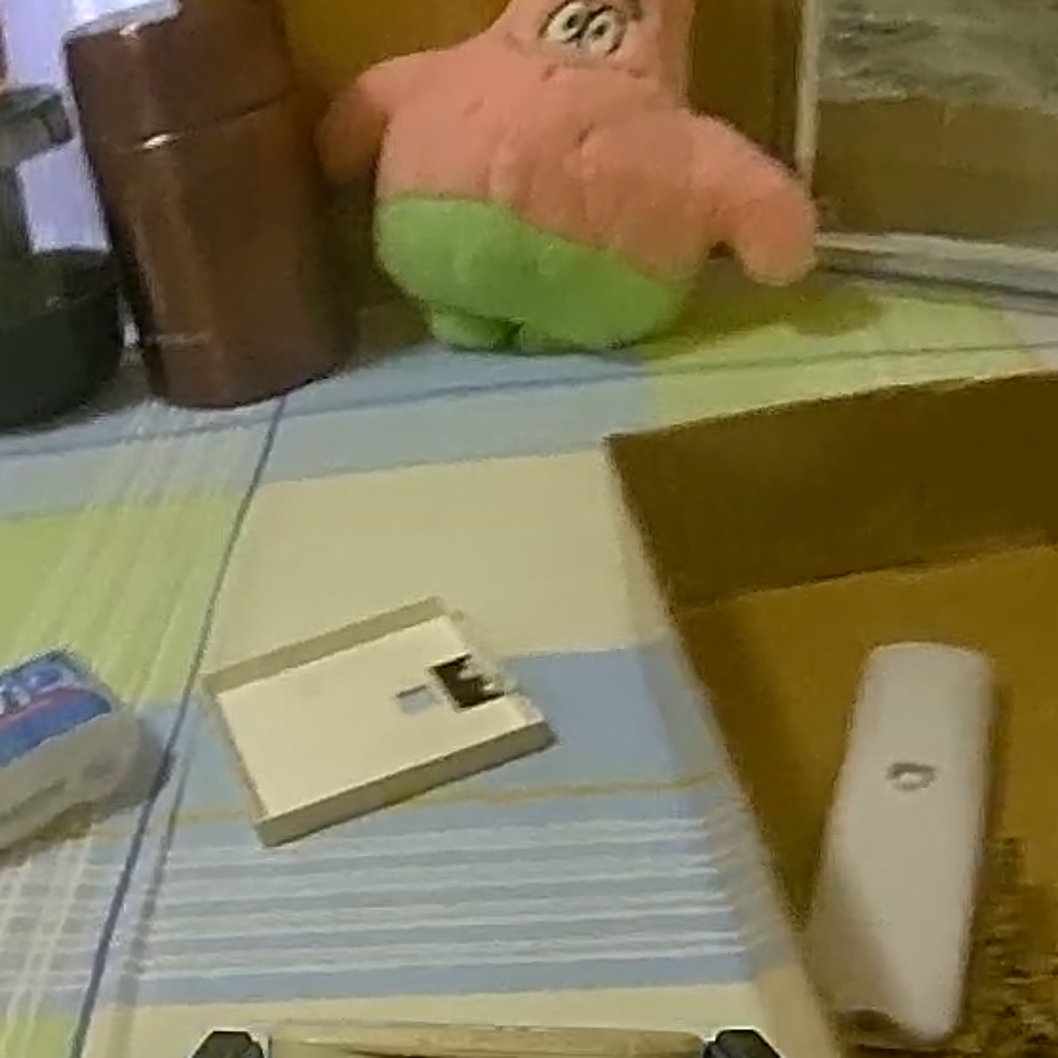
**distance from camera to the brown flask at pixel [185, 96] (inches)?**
Approx. 22.9 inches.

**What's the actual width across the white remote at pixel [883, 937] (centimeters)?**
Approx. 3.9 centimeters.

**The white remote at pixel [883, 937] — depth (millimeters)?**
Approx. 311 millimeters.

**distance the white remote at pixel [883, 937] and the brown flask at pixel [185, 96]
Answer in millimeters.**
Approx. 481 millimeters.

